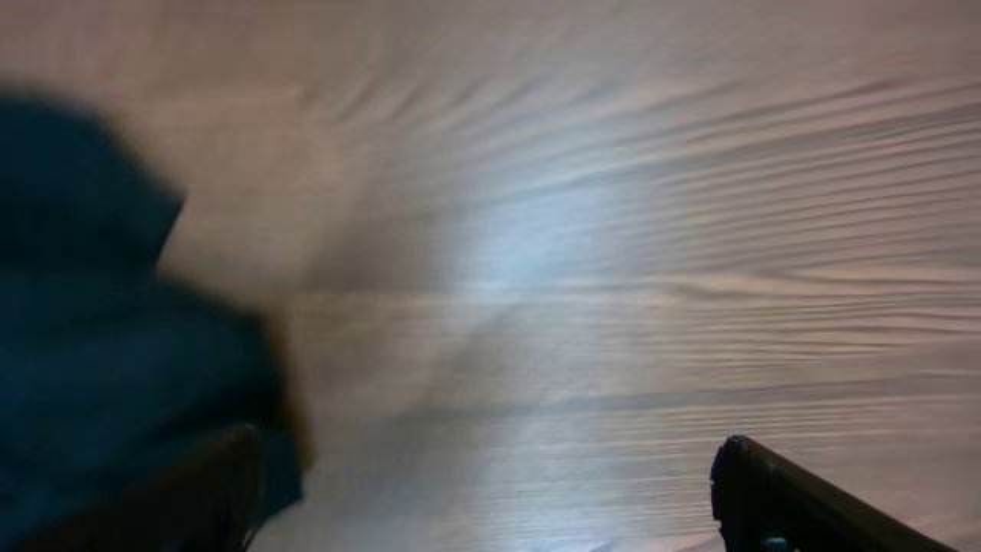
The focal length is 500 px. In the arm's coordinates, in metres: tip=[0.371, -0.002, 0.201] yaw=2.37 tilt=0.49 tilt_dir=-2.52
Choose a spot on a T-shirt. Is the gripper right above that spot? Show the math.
T-shirt: at (108, 353)
Where the gripper would land: (458, 343)
Error right in the picture ≈ -0.182 m
Error up in the picture ≈ -0.003 m
Picture right, in the arm's axes = (cos(yaw), sin(yaw)) = (cos(2.37), sin(2.37)) = (-0.717, 0.697)
Picture up, in the arm's axes = (-sin(yaw), cos(yaw)) = (-0.697, -0.717)
Move = error right · picture right + error up · picture up = -0.182 · (-0.717, 0.697) + (-0.003) · (-0.697, -0.717) = (0.133, -0.125) m
New position = tip + move = (0.371, -0.002) + (0.133, -0.125) = (0.504, -0.127) m
Length of the move = √(0.133² + (-0.125)²) = 0.183 m
Lined up (within 0.02 m)? 0.183 ≥ 0.02, so no
